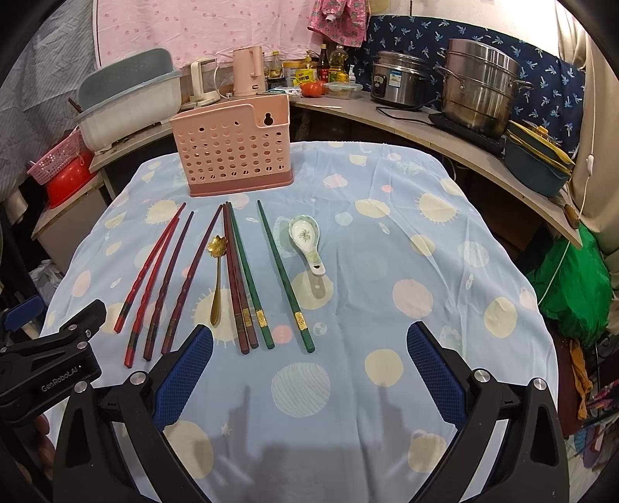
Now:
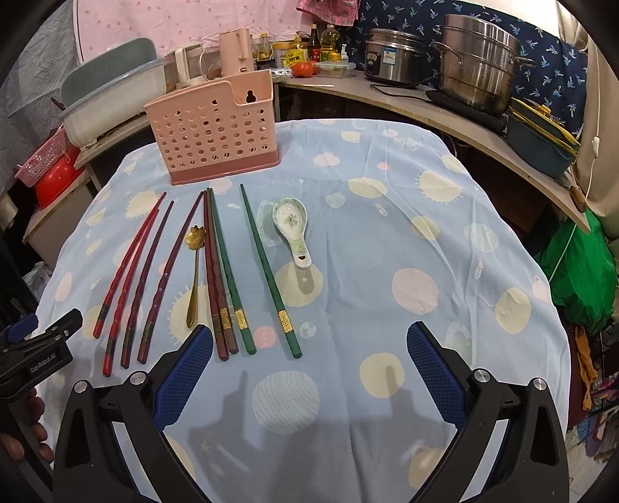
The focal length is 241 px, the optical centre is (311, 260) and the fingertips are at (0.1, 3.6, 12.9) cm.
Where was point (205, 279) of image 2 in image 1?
[227, 283]
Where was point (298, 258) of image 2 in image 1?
[313, 266]
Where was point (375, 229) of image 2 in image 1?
[379, 245]
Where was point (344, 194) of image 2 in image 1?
[352, 213]
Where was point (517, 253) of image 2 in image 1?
[506, 268]
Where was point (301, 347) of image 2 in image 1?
[314, 343]
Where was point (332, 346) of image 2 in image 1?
[342, 343]
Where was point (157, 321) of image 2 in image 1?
[181, 319]
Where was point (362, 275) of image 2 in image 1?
[369, 284]
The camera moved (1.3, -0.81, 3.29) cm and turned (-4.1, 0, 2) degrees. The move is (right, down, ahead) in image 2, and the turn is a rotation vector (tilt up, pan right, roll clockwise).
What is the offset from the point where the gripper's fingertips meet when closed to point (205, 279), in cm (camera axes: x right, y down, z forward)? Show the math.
Match in image 1: (227, 283)
Lens distortion: too large to triangulate
Estimated depth ≈ 21.7 cm
Right of the camera ≈ -10.3 cm
Down from the camera ≈ 1.9 cm
From the fingertips = (right, down, depth) − fingertips = (-10.3, 1.9, 21.7) − (0.1, 3.6, 12.9) = (-10.4, -1.7, 8.8) cm
Between the fingers? no
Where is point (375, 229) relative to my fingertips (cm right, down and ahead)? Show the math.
Match in image 1: (379, 245)
Lens distortion: small
Corrected for the turn = (379, 245) rotated by (4.1, 0, -2) degrees = (379, 225)
Disparity in x = 379 − 375 = 4 px, too small to triangulate
Estimated depth ≈ 24.7 cm
Right of the camera ≈ 6.8 cm
Down from the camera ≈ -3.3 cm
From the fingertips = (right, down, depth) − fingertips = (6.8, -3.3, 24.7) − (0.1, 3.6, 12.9) = (6.7, -6.9, 11.8) cm
Between the fingers? no
